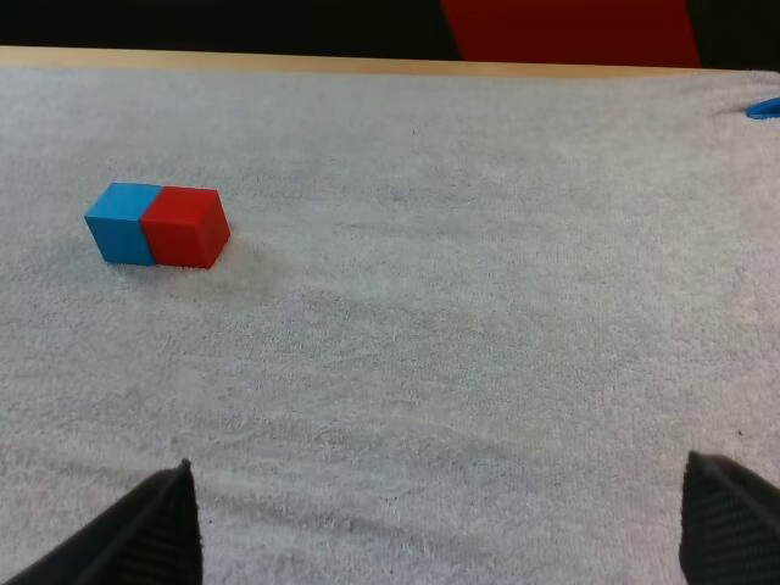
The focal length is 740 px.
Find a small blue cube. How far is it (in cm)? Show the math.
Location: (115, 213)
Edges: (117, 263), (124, 182)
Span in the image = sqrt((124 - 117)^2 + (263 - 182)^2) = 81 px
True span ≈ 5.4 cm
Depth = focal length * true span / span in the image = 740 * 5.4 / 81 = 49.3 cm
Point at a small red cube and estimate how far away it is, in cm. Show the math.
Location: (185, 228)
Edges: (141, 224), (228, 229)
Span in the image = sqrt((228 - 141)^2 + (229 - 224)^2) = 87 px
True span ≈ 5.7 cm
Depth = focal length * true span / span in the image = 740 * 5.7 / 87 = 48.5 cm
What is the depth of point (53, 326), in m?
0.471
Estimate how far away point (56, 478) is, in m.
0.386
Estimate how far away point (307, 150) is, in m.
0.594
